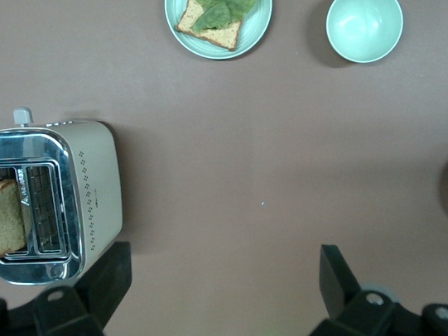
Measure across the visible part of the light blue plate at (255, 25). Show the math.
Real size ≈ 20.0 cm
Opposite edges: (165, 3), (272, 3)
Size in pixels = 272 - 165 = 107 px
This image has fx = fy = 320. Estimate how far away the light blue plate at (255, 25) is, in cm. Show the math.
Distance from the camera = focal length * real size / size in pixels = 320 * 20.0 / 107 = 59.8 cm
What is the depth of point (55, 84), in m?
0.64
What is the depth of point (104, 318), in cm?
12.6
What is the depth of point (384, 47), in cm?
58.4
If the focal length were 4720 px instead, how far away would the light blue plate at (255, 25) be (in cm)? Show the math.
Distance from the camera = focal length * real size / size in pixels = 4720 * 20.0 / 107 = 882.2 cm
